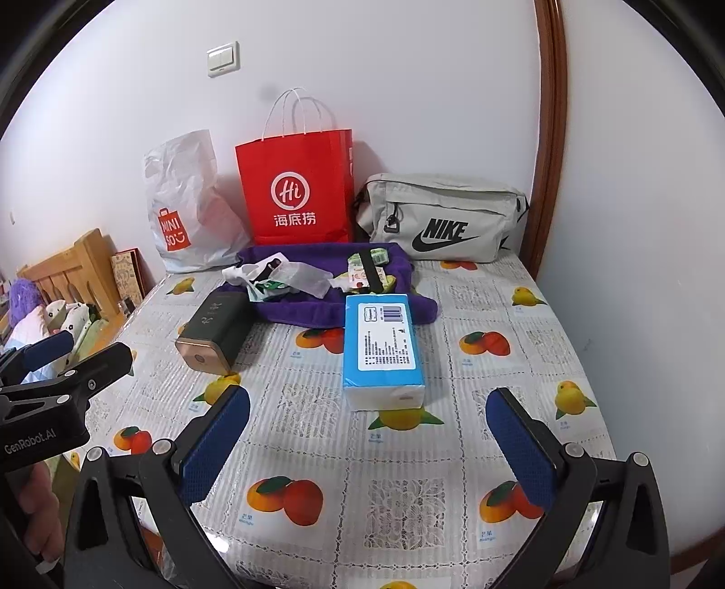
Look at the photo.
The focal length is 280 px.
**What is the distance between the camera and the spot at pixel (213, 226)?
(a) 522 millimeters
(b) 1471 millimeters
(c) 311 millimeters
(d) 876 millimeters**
a

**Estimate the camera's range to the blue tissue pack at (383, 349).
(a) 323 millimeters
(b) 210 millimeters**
a

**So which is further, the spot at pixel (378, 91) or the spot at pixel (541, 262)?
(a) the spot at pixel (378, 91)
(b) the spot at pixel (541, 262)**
b

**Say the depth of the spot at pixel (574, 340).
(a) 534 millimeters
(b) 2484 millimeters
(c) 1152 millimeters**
a

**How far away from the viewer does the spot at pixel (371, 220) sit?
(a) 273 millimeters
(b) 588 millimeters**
b

